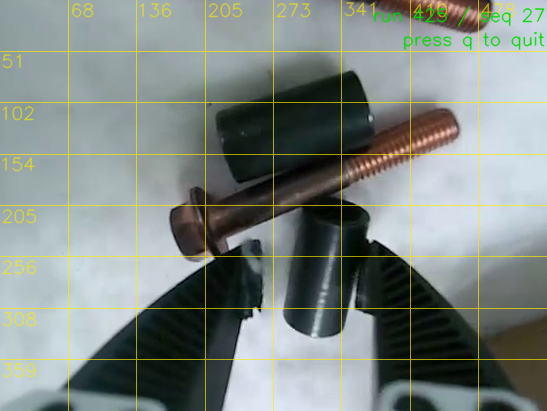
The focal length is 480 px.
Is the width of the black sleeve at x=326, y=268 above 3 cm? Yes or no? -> No
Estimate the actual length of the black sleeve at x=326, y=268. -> 4 cm
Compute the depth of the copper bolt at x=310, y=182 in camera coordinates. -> 12 cm
